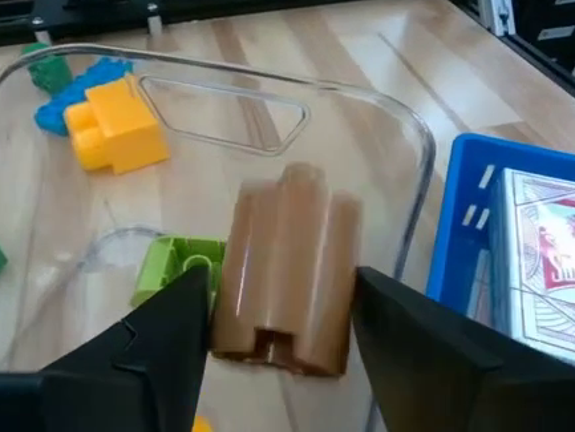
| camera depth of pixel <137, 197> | 10 in |
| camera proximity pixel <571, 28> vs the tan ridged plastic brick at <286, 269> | the tan ridged plastic brick at <286, 269> |
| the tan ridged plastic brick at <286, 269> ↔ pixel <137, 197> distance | 8 in |
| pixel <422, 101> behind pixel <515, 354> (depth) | 11 in |
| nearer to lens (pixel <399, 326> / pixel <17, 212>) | pixel <399, 326> |
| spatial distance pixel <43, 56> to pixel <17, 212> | 6 in |
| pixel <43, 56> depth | 13 in |
